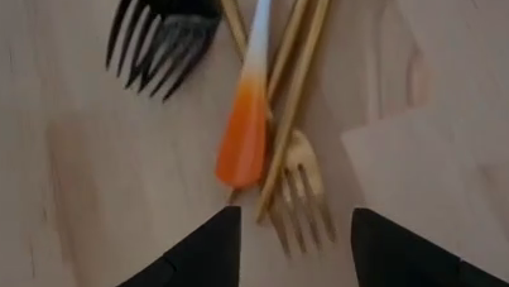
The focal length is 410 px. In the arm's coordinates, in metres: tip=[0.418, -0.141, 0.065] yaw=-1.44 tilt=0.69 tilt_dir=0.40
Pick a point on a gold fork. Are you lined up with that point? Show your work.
Gold fork: pixel (307, 201)
Where the gripper would land if it went straight down: (326, 253)
Gap right in the image ≈ -0.007 m
Gap up in the image ≈ 0.021 m
Image right, in the arm's axes = (cos(yaw), sin(yaw)) = (cos(-1.44), sin(-1.44)) = (0.130, -0.991)
Image up, in the arm's axes = (-sin(yaw), cos(yaw)) = (0.991, 0.130)
Move = gap right × image right + gap up × image up = -0.007 × (0.130, -0.991) + 0.021 × (0.991, 0.130) = (0.020, 0.010) m
New position = tip + move = (0.418, -0.141) + (0.020, 0.010) = (0.438, -0.131) m
Distance to move = √(0.020² + 0.010²) = 0.022 m
Lined up (within 0.02 m)? 0.022 ≥ 0.02, so no
